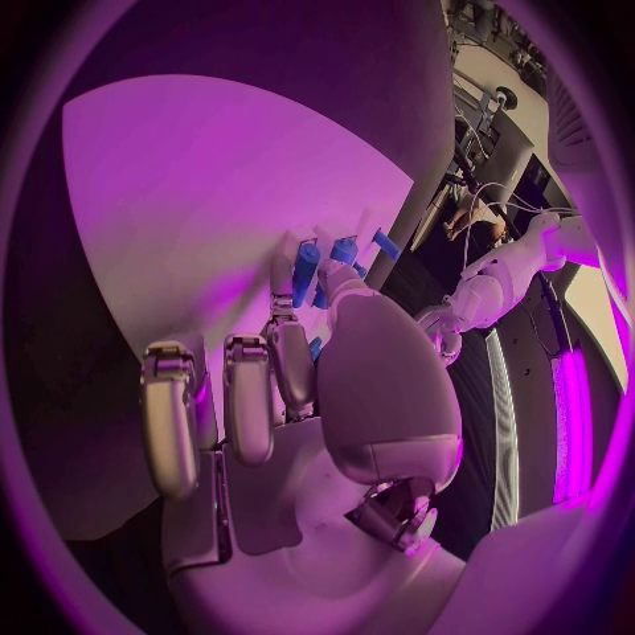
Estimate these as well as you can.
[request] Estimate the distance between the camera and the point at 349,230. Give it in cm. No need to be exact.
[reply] 16
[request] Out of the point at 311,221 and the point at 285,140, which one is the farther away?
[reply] point at 311,221
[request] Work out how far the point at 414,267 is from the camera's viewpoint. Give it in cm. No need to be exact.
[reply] 212
